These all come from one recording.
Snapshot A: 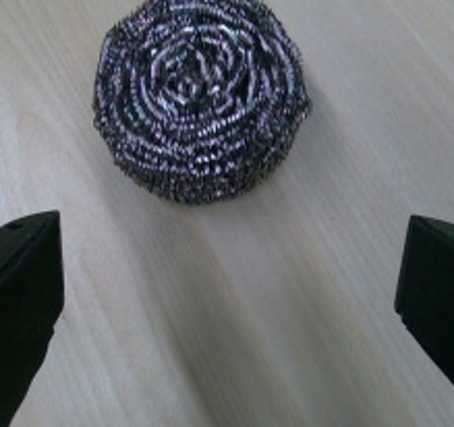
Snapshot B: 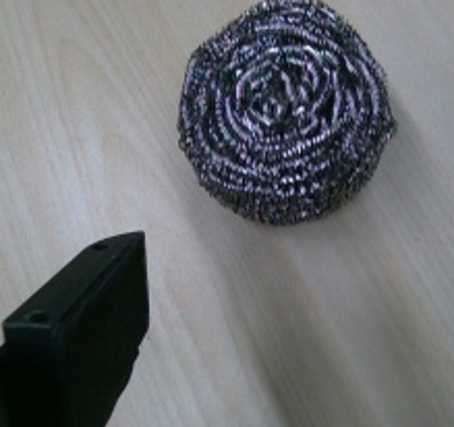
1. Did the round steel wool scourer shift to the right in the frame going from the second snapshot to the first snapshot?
No.
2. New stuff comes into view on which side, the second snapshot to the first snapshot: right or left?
Right.
